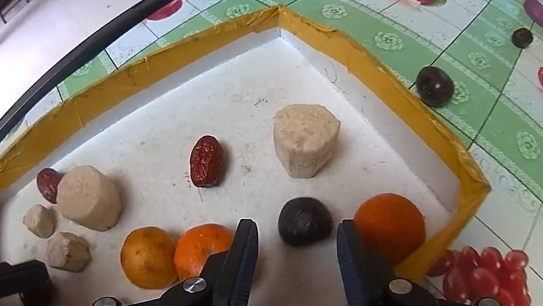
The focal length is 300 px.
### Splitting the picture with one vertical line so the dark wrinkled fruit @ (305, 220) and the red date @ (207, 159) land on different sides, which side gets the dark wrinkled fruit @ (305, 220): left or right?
right

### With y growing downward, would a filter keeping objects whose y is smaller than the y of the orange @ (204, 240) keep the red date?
yes

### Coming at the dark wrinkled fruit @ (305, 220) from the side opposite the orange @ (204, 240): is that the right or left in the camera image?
right

